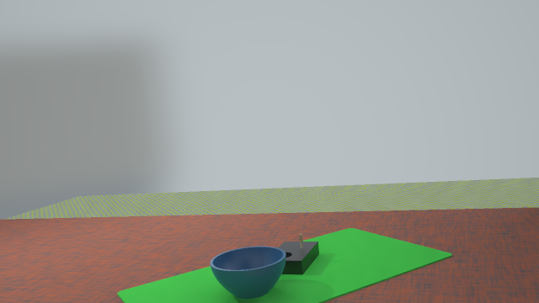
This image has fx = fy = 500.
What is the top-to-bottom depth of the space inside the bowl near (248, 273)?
57 mm
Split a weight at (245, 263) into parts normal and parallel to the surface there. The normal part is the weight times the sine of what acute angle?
27°
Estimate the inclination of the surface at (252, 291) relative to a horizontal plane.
51°
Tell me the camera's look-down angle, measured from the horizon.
6°
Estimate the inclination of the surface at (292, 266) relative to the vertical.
0°
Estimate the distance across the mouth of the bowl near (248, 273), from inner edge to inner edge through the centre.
124 mm
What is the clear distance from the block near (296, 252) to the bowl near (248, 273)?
28 mm
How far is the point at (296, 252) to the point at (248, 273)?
196 mm
